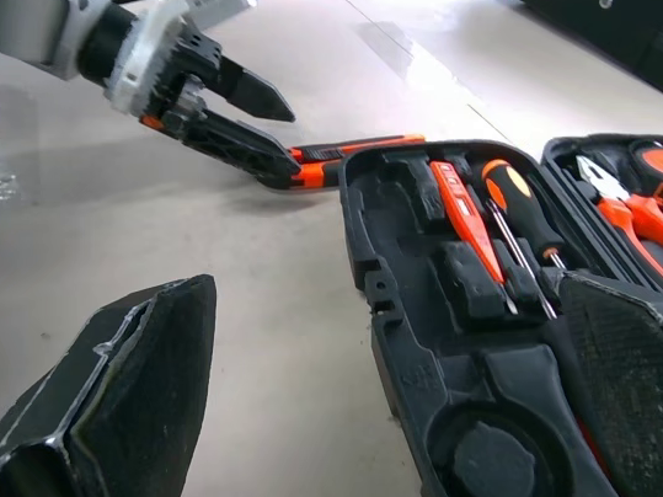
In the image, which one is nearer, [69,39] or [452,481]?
[452,481]

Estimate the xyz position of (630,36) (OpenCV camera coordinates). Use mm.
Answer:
(290, -206, 463)

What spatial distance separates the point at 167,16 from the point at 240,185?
11.1 centimetres

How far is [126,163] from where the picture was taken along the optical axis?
13.14 inches

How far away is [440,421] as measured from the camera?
0.679ft

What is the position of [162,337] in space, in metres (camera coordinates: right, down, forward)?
(-0.026, 0.014, 0.074)

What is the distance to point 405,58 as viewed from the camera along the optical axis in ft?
1.561

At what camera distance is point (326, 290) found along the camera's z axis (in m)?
0.270

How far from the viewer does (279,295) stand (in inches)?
10.45

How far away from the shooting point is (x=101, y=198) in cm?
30.9

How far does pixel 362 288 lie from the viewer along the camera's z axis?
26.9cm

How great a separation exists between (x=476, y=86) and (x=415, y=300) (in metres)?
0.272

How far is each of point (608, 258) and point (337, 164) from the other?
0.172m

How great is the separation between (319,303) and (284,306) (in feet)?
0.061

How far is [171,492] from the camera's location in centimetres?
7.5

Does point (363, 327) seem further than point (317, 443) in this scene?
Yes

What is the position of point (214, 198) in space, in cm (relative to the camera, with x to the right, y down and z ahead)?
(-7.6, -3.2, 31.5)

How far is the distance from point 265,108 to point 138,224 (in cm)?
12.0

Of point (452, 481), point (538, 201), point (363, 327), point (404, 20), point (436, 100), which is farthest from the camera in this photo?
point (404, 20)

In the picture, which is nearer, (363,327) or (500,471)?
(500,471)

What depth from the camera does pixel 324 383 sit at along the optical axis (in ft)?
0.761

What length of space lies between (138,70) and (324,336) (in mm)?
175

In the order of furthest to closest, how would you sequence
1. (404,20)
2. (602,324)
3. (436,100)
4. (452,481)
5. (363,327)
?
1. (404,20)
2. (436,100)
3. (363,327)
4. (452,481)
5. (602,324)
